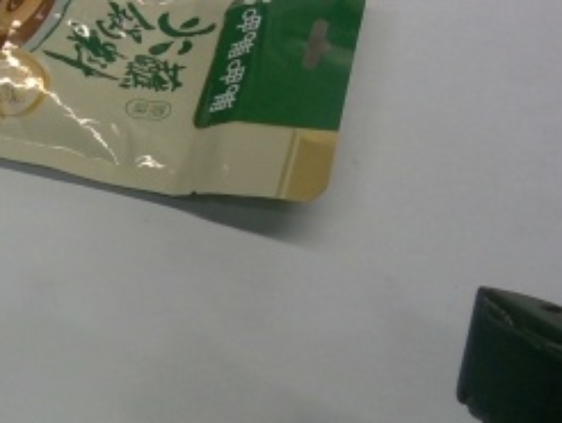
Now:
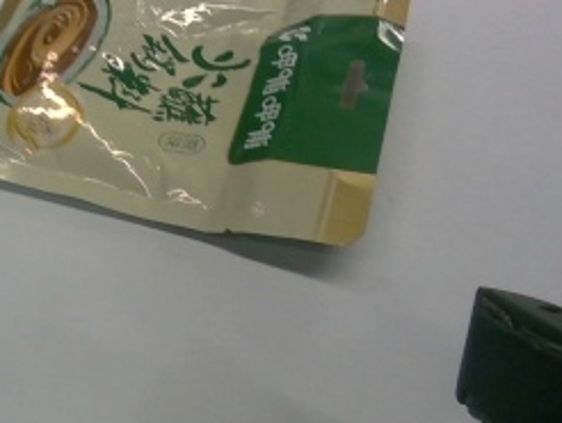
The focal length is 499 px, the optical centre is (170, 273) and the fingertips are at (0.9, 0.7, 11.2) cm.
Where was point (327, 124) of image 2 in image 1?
[291, 85]
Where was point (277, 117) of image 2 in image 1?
[241, 80]
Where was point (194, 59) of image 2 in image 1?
[160, 26]
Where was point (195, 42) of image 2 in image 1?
[161, 9]
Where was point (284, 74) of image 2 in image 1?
[248, 37]
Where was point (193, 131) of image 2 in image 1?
[159, 97]
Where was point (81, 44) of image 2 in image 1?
[45, 11]
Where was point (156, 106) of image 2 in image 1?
[123, 73]
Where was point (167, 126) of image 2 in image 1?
[134, 93]
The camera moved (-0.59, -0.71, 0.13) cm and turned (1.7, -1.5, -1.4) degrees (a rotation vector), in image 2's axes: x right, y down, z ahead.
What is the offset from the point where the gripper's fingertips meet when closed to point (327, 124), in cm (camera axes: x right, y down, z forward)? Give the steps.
Same point in image 1: (291, 85)
Lens distortion: small
Without the rotation = (291, 85) rotated by (-1.7, 1.5, 1.4) degrees = (308, 104)
Parallax in y = 104 - 124 = -20 px
Pixels from centre = 104 - 273 = -169 px
Depth = (focal length * move down - pixels from centre * move ahead) / parallax = (499 * (-0.71) - (-169) * 0.13) / (-20) = (-354.29 - (-21.97)) / (-20) = -332.32 / (-20) = 16.6 cm
Right of the camera = (x - centre x) * depth / focal length = (327 - 170) * 16.6 / 499 = 5.2 cm
Down from the camera = (y - centre y) * depth / focal length = (124 - 273) * 16.6 / 499 = -5.0 cm
From the fingertips = (right, down, depth) - fingertips = (5.2, -5.0, 16.6) - (0.9, 0.7, 11.2) = (4.3, -5.7, 5.4) cm
Between the fingers? no
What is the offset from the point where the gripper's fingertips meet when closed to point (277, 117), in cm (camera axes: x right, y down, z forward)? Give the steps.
Same point in image 1: (241, 80)
Lens distortion: small
Without the rotation = (241, 80) rotated by (-1.7, 1.5, 1.4) degrees = (258, 98)
Parallax in x = 258 - 277 = -19 px
Pixels from centre = 258 - 170 = 88 px
Depth = (focal length * move right - pixels from centre * move ahead) / parallax = (499 * (-0.59) - 88 * 0.13) / (-19) = (-294.41 - 11.44) / (-19) = -305.85 / (-19) = 16.1 cm
Right of the camera = (x - centre x) * depth / focal length = (277 - 170) * 16.1 / 499 = 3.5 cm
Down from the camera = (y - centre y) * depth / focal length = (117 - 273) * 16.1 / 499 = -5.0 cm
From the fingertips = (right, down, depth) - fingertips = (3.5, -5.0, 16.1) - (0.9, 0.7, 11.2) = (2.6, -5.7, 4.9) cm
Between the fingers? no
